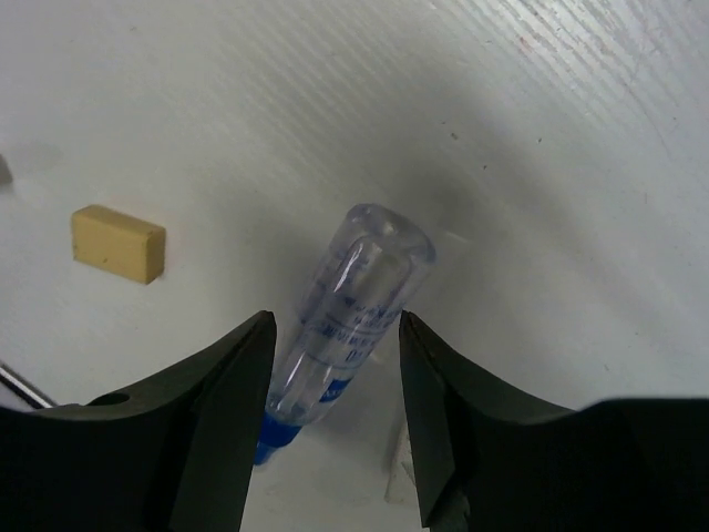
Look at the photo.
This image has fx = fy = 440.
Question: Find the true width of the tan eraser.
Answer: About 0.9 inches, judging by the image.

